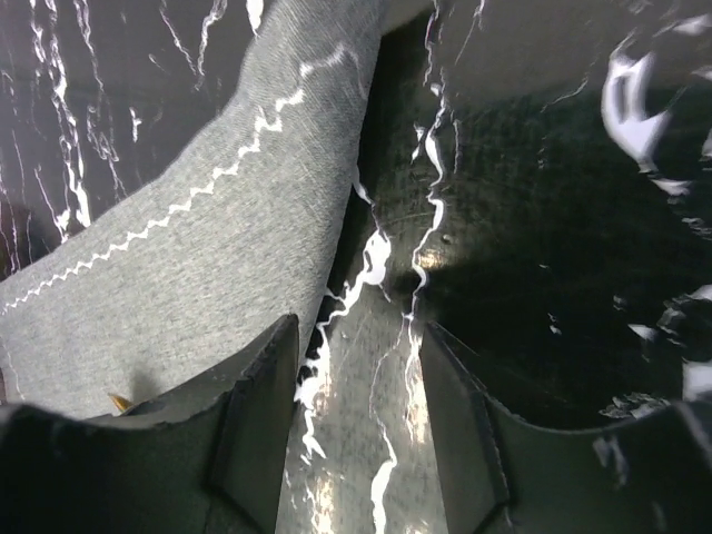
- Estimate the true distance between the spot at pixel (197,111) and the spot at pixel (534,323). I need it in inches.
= 6.7
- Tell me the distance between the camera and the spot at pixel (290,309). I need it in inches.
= 7.1
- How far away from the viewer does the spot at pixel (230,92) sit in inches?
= 7.3
